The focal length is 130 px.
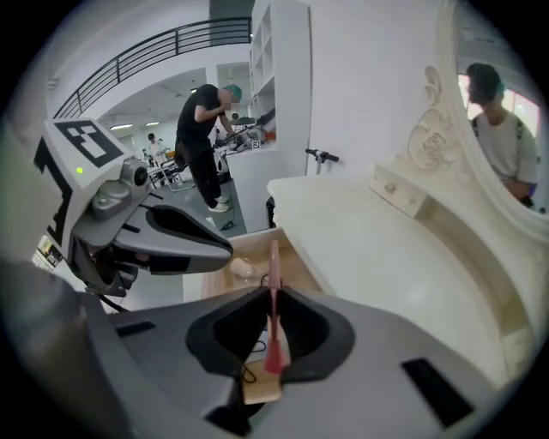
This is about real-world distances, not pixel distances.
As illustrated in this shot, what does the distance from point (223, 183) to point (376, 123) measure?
2304mm

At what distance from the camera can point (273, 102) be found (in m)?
1.048

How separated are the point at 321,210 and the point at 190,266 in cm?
26.0

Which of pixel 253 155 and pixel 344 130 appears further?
pixel 253 155

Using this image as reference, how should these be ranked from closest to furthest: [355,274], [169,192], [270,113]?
[355,274] → [270,113] → [169,192]

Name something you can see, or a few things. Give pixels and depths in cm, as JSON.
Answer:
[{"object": "thin pink stick", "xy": [274, 257], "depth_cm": 13.0}]

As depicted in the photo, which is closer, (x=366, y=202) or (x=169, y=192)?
(x=366, y=202)

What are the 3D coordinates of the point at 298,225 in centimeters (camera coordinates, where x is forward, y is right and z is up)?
(24.3, 4.3, -0.9)

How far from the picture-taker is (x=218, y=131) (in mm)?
2104

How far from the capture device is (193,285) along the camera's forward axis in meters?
0.188

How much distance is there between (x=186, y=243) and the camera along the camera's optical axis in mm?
96

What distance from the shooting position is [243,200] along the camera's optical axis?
104.1 centimetres

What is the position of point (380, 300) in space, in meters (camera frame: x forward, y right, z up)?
(0.126, 0.136, -0.104)

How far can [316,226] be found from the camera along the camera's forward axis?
0.239m

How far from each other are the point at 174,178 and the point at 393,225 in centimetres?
378.9

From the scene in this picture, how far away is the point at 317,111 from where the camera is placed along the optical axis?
66.9 cm

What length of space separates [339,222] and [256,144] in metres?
0.907

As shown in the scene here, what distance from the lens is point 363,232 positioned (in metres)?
0.221
